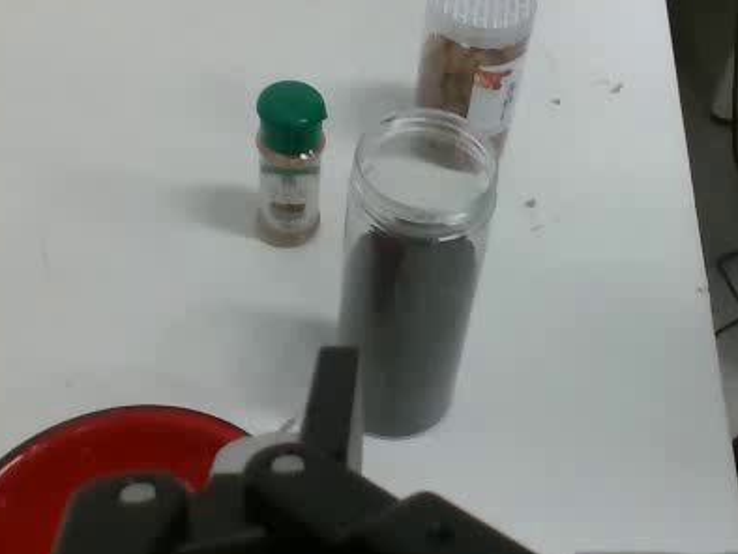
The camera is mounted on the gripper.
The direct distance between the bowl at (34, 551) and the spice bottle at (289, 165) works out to 23 centimetres.
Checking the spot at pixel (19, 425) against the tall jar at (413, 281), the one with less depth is the tall jar at (413, 281).
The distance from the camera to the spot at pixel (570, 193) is 71 centimetres.
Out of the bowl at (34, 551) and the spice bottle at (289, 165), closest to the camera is the bowl.
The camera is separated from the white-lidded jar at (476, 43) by 64 centimetres.
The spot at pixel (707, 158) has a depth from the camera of 151 centimetres.
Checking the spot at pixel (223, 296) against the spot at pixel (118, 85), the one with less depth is the spot at pixel (223, 296).
